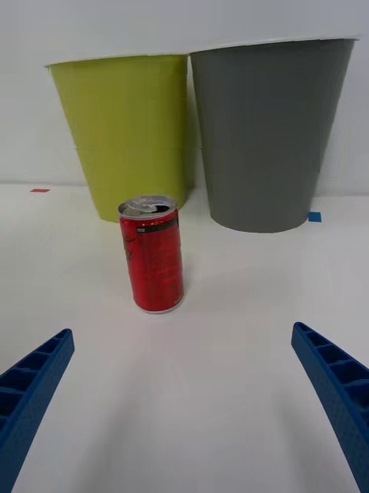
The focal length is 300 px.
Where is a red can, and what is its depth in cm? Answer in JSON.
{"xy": [150, 233], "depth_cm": 24.8}
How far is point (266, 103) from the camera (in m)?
0.333
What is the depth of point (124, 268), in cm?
37.0
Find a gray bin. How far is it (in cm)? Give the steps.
Location: (265, 131)
Edge pixels: (272, 44), (289, 228)
Size in the image = sqrt((289 - 272)^2 + (228 - 44)^2) = 185 px
Actual size ≈ 22.6 cm
Distance = focal length * actual size / size in the image = 300 * 22.6 / 185 = 36.6 cm
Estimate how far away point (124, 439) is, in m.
0.192
